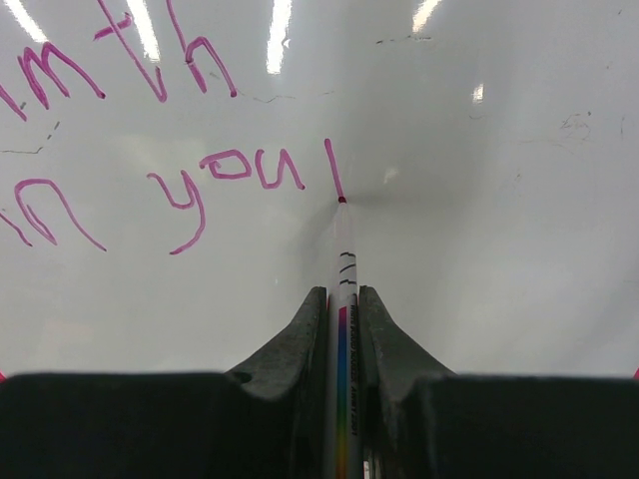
What distance separates the point at (503, 412) from the camera?
3.0 cm
The point at (591, 279) further away than the point at (462, 394)?
yep
The point at (91, 71) or the point at (315, 376), farther from camera?
the point at (91, 71)
How much is the distance from the point at (462, 394) to the point at (315, 376)?
5.7 cm
Is the point at (168, 35) set back farther from the camera than the point at (45, 121)?
nope
